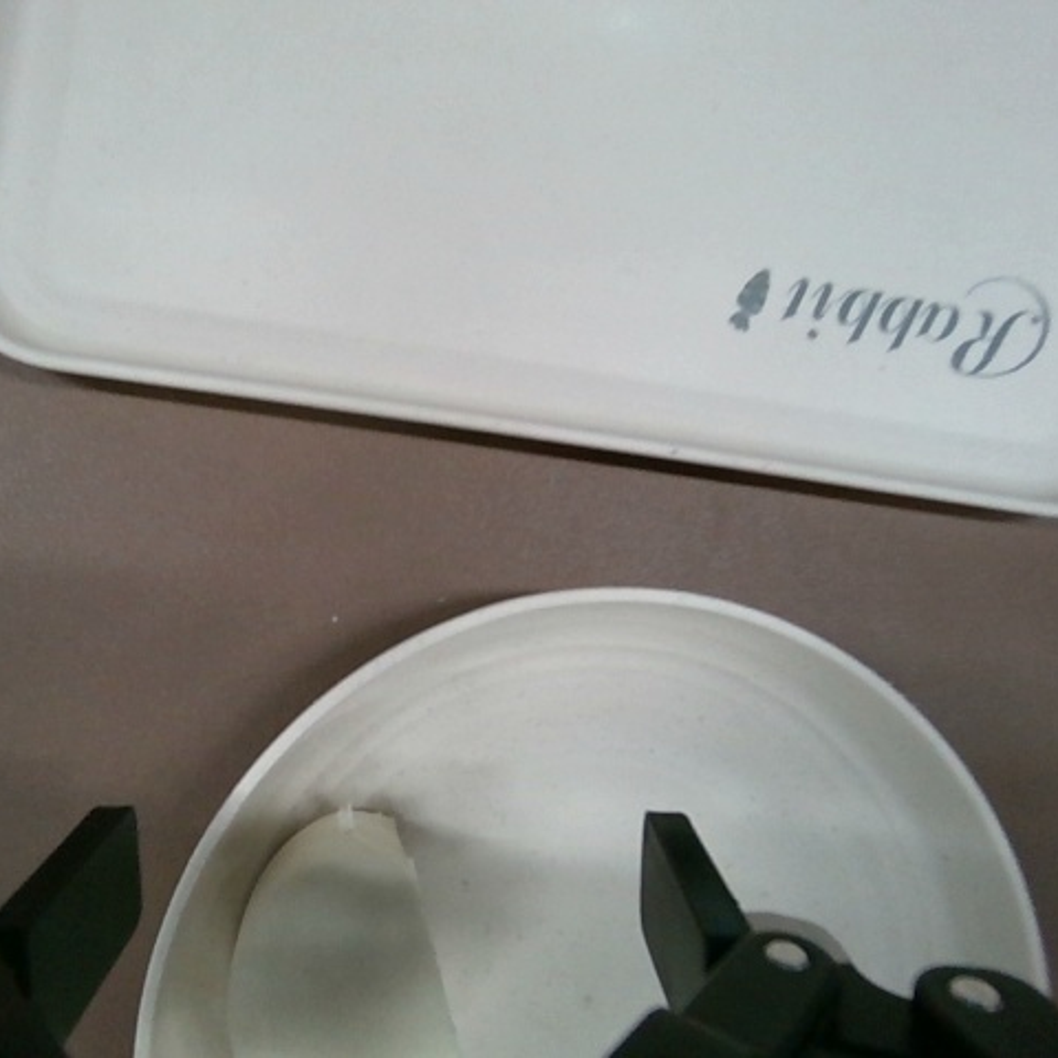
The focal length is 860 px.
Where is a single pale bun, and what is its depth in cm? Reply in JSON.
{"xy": [338, 940], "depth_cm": 16.1}
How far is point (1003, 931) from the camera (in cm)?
19.4
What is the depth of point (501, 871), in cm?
20.0
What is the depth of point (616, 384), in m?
0.208
